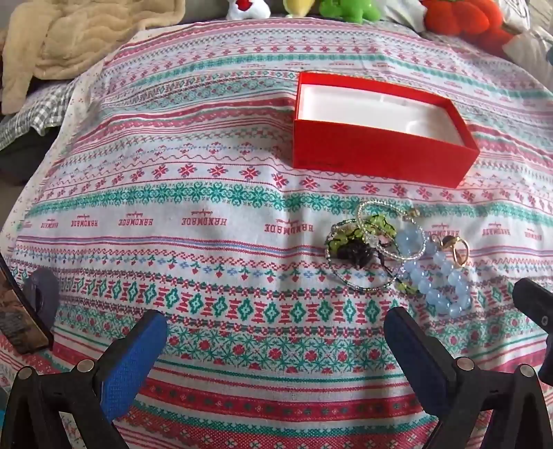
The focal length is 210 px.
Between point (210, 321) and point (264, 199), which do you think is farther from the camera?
point (264, 199)

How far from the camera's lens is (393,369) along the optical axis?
0.143 metres

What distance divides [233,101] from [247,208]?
0.557ft

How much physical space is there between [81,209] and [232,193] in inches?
7.60

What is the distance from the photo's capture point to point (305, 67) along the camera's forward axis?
0.333 meters

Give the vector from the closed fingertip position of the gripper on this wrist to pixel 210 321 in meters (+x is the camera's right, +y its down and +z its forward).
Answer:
(-0.047, 0.029, 0.038)

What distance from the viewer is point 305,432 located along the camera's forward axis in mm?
125

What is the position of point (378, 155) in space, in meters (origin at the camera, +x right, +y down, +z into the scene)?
(0.090, -0.067, 0.205)

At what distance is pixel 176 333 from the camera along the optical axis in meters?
0.164

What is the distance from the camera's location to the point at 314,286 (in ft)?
0.576

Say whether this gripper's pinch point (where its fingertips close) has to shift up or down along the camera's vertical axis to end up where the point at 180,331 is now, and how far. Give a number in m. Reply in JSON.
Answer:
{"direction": "down", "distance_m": 0.038}

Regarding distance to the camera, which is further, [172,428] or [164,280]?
[164,280]

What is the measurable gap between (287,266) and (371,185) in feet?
0.367

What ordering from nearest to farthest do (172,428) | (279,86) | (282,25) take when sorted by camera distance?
1. (172,428)
2. (279,86)
3. (282,25)

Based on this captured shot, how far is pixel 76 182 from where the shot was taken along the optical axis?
0.263 metres

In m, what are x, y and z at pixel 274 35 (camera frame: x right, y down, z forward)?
(-0.003, -0.360, 0.362)

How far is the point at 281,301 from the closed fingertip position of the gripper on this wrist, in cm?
4.4

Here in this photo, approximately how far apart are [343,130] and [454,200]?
13.6 cm

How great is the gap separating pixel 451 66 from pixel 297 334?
535mm

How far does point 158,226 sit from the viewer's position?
20.2 cm

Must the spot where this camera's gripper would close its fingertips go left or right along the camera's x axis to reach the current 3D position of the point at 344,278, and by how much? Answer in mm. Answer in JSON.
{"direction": "right", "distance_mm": 50}

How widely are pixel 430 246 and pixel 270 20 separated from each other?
0.490 meters

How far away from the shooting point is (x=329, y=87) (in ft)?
0.784

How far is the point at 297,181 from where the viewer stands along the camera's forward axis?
0.742 ft

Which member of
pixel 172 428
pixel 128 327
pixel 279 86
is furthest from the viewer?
pixel 279 86

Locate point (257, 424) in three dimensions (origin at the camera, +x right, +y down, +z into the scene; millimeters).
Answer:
(-12, 127, 130)

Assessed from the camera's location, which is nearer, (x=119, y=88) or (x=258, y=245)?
(x=258, y=245)
